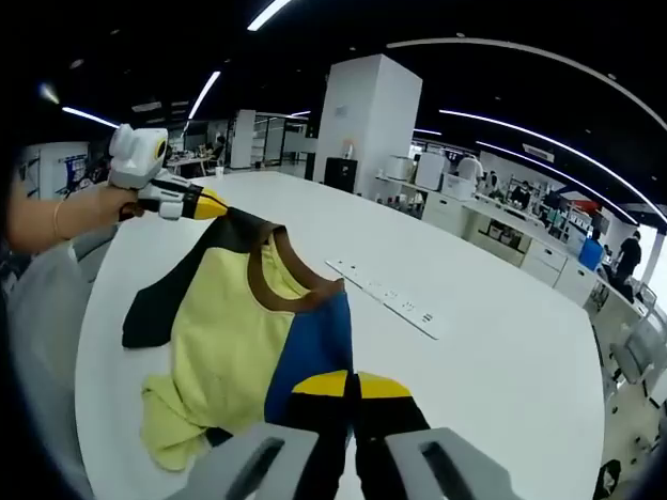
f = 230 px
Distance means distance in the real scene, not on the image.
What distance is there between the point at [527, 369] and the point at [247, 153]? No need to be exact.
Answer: 656 cm.
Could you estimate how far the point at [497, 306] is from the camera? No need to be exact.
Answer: 41 cm.
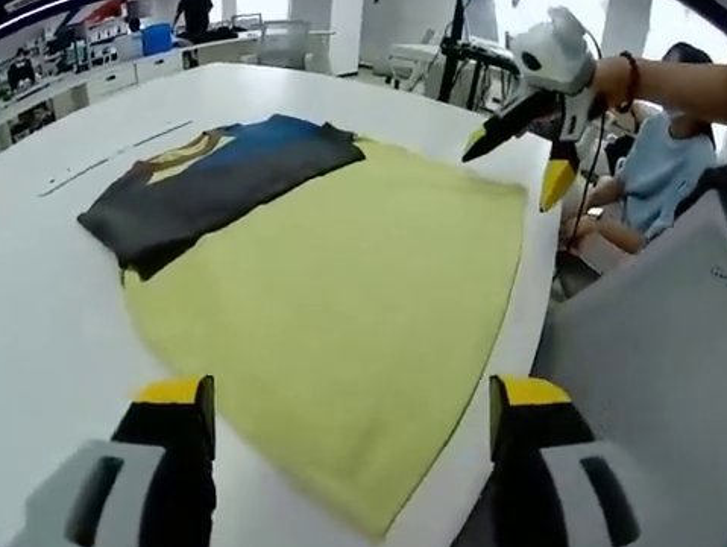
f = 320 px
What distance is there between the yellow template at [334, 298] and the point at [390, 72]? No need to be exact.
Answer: 326 cm.
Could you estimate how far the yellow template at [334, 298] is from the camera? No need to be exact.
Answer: 22 cm.
